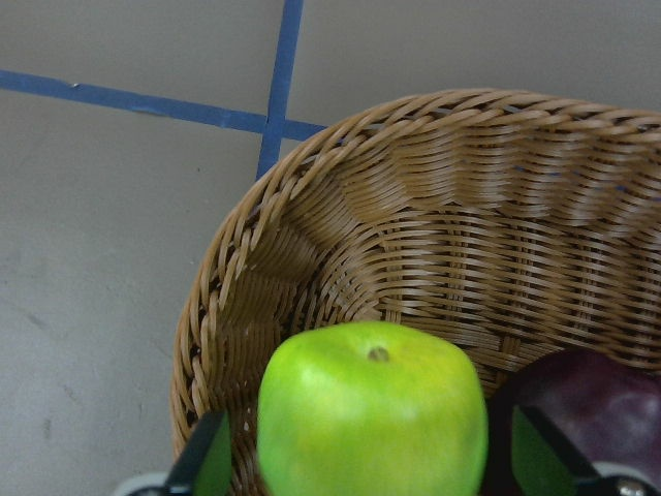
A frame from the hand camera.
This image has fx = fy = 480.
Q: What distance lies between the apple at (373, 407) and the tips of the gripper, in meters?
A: 0.007 m
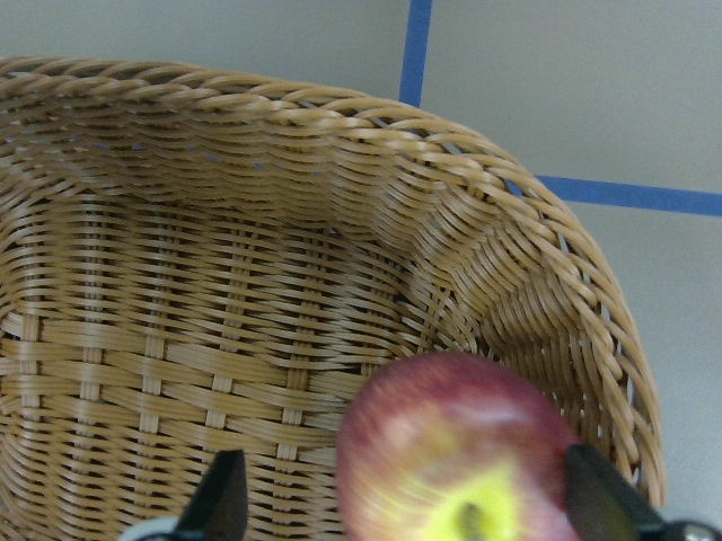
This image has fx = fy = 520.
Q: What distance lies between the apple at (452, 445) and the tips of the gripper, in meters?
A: 0.017 m
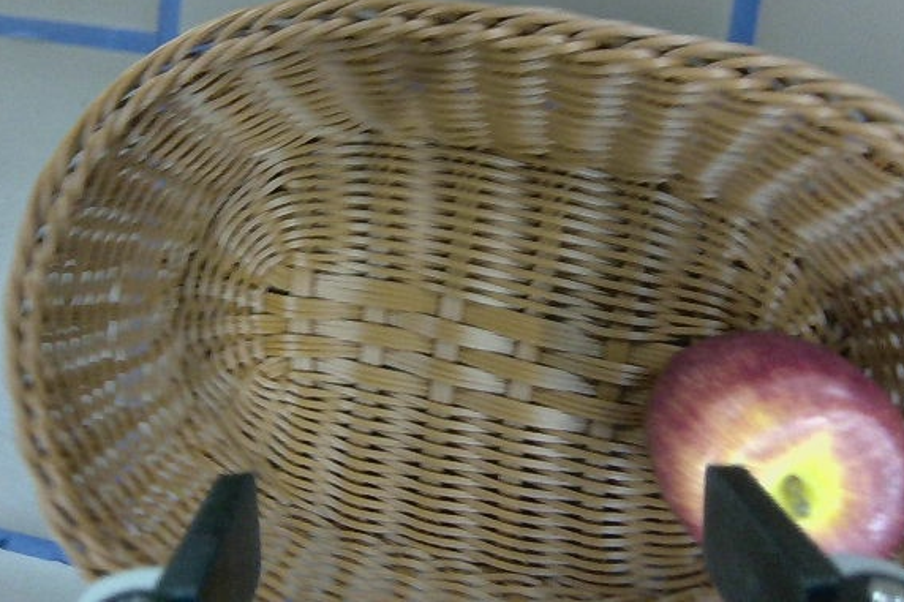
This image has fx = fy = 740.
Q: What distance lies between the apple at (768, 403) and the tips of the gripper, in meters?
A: 0.117 m
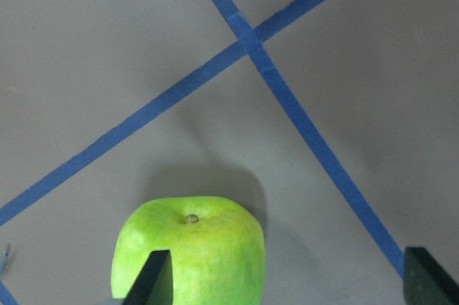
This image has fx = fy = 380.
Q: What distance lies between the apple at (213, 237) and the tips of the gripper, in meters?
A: 0.039 m
